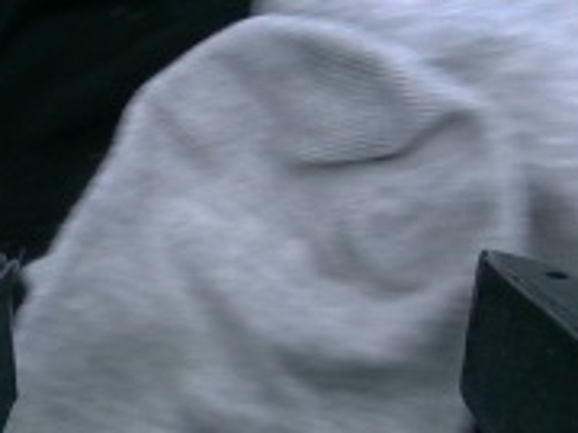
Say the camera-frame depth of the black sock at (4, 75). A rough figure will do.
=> about 5 inches
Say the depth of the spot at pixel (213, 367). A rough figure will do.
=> about 5 inches
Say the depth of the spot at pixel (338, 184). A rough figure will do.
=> about 5 inches
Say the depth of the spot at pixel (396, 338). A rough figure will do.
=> about 4 inches
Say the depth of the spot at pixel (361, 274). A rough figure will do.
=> about 5 inches
